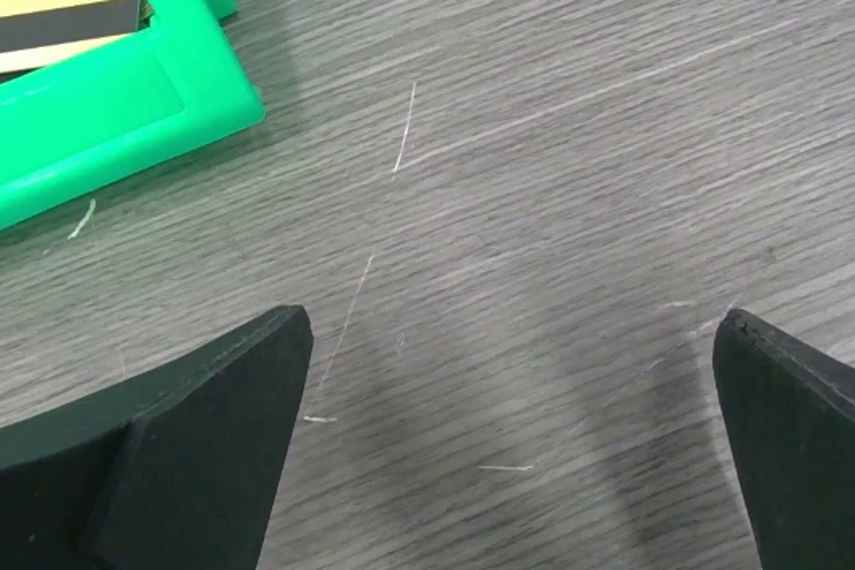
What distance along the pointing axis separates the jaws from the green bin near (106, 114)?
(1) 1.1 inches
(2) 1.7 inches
(2)

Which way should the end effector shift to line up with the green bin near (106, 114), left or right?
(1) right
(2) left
(2)

